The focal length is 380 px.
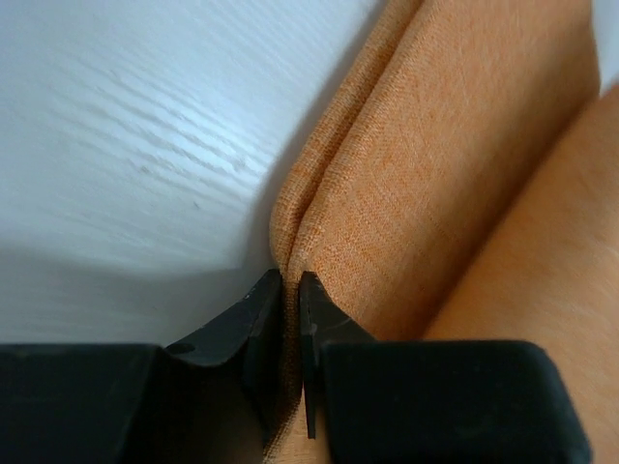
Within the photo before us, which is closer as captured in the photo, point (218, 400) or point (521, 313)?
point (218, 400)

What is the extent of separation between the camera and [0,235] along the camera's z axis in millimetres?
91

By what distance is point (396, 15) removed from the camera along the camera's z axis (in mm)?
149

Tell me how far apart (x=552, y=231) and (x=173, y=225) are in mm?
167

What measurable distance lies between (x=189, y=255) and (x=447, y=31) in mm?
138

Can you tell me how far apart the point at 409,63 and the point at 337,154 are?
0.048m

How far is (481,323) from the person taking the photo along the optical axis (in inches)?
6.79

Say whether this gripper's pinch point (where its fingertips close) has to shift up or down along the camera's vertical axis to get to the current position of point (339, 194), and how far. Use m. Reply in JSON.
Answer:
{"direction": "up", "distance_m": 0.032}

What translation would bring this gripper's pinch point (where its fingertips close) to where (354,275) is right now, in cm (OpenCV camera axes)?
(2.3, -0.1, 0.8)

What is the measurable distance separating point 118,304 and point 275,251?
53 millimetres

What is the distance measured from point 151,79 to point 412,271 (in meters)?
0.134

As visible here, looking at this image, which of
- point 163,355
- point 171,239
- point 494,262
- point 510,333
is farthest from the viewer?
point 494,262

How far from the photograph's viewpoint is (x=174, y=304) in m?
0.122

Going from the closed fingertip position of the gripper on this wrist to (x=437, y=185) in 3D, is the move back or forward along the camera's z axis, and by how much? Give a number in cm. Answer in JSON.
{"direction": "forward", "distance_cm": 2.7}

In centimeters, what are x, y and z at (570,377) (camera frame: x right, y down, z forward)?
(10.9, 5.9, 15.8)

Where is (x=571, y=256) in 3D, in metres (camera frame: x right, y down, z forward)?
(0.116, 0.009, 0.168)

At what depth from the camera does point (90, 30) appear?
0.096 metres

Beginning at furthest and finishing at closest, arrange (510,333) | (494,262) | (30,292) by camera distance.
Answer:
(494,262) → (510,333) → (30,292)

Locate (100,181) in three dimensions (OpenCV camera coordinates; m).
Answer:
(-0.058, -0.015, 0.103)

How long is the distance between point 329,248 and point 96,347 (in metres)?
0.115

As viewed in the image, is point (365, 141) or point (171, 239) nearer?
point (171, 239)

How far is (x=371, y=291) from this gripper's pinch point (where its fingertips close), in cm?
3.7

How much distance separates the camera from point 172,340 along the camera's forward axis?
12.3 cm

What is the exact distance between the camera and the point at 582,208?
174 mm

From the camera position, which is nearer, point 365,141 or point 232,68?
point 232,68

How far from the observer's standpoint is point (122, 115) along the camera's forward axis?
0.340 feet

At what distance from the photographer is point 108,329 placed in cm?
11.0
